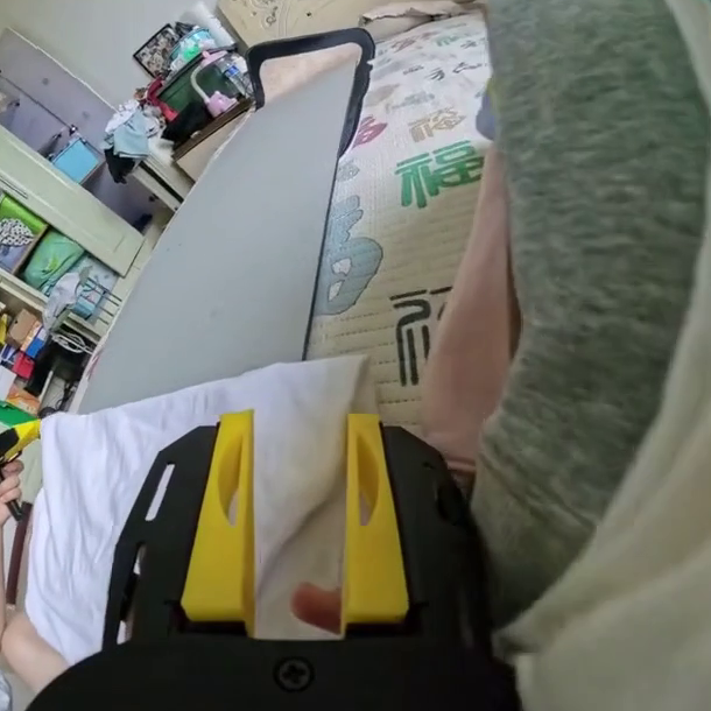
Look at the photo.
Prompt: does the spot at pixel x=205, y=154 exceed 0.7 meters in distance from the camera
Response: Yes.

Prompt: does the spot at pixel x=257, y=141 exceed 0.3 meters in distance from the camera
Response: Yes.

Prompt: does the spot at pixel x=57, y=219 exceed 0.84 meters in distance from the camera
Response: Yes.

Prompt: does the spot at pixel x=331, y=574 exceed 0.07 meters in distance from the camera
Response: Yes.

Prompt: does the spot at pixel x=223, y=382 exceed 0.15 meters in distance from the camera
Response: Yes.

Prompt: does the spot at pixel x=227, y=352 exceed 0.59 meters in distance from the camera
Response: No.

